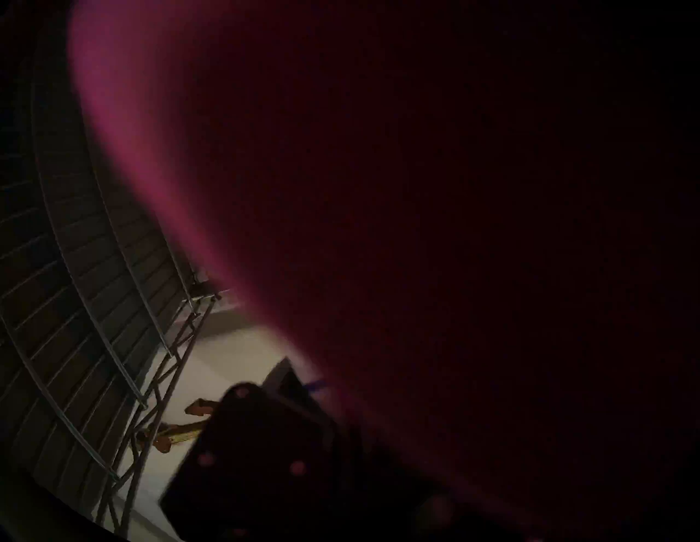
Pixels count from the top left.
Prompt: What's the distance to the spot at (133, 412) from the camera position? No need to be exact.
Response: It's 20 centimetres away.

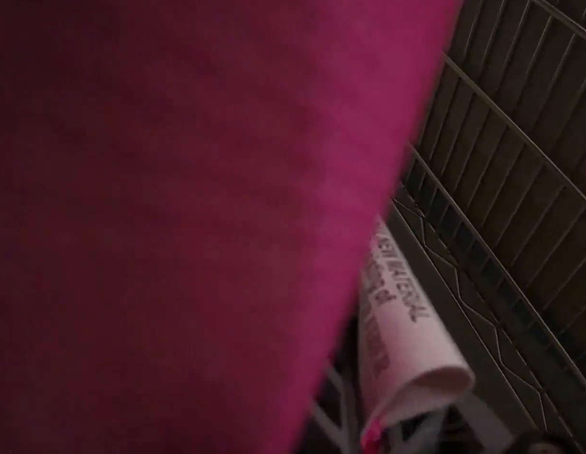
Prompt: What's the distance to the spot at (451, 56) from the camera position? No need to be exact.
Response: It's 33 centimetres away.

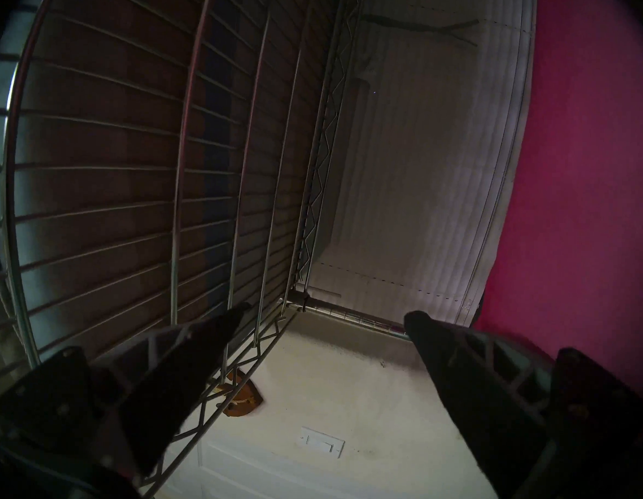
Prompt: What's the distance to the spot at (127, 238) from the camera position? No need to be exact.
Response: It's 13 centimetres away.

